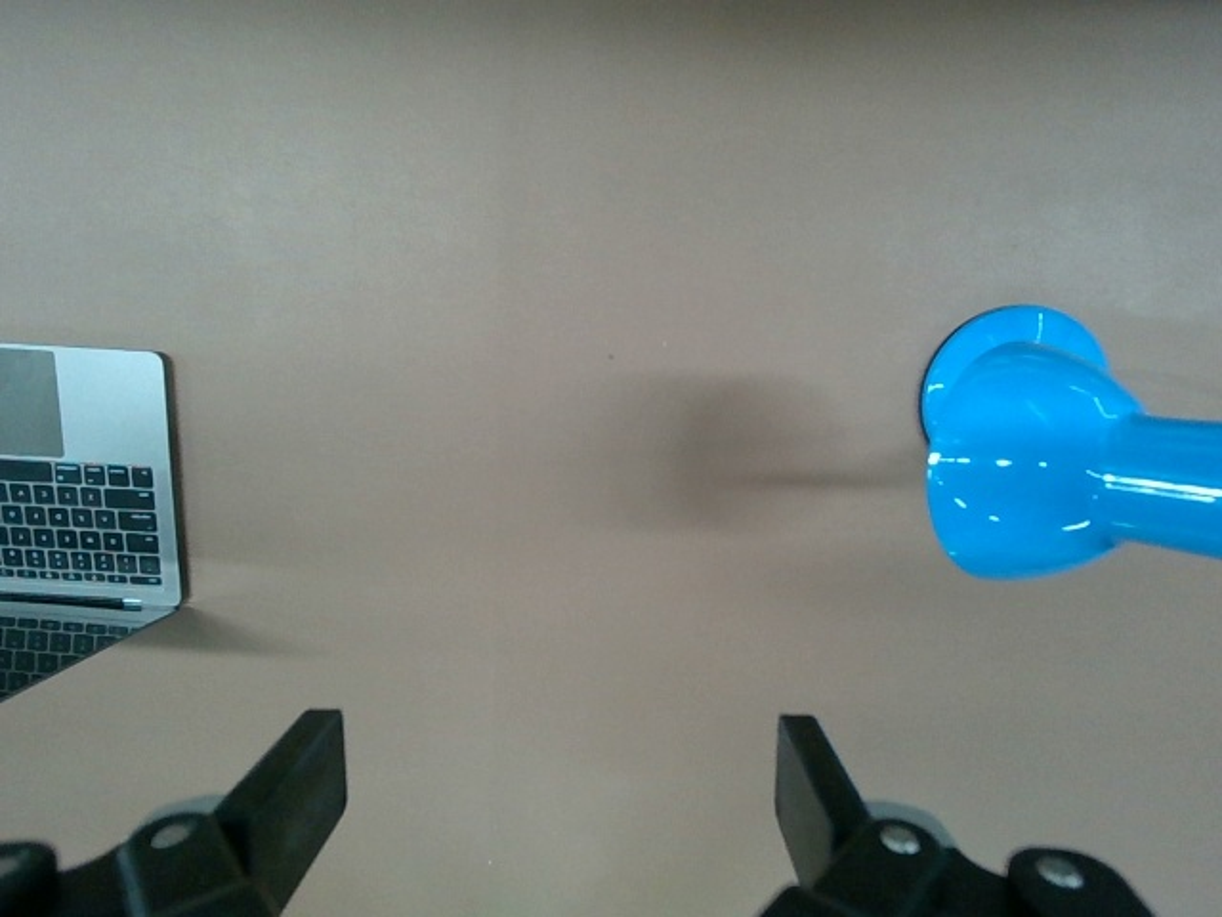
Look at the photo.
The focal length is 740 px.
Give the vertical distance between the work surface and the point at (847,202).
0.000 m

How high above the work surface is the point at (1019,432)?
0.246 m

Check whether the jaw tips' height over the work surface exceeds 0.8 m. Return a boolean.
false

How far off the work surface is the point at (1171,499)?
0.300 m

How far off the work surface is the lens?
0.577 m

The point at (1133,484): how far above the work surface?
0.288 m

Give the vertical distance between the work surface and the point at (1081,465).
0.268 m

